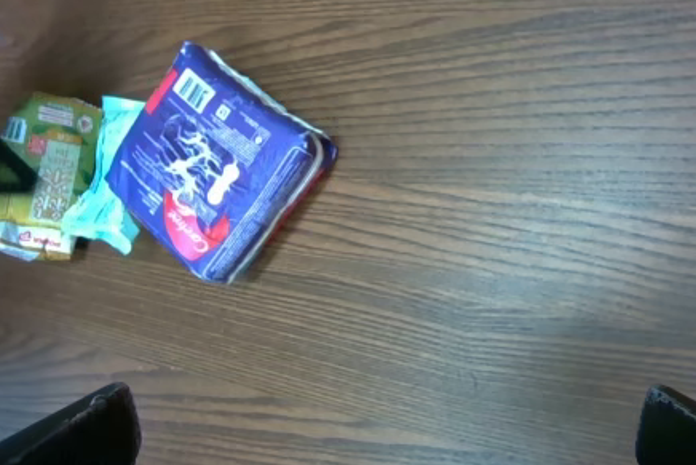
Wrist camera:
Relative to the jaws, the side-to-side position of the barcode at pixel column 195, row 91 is 5 inches to the left.
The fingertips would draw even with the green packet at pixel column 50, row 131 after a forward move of 13 inches.
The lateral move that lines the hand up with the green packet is 11 inches to the left.
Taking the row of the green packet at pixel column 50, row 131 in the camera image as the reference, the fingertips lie below it.
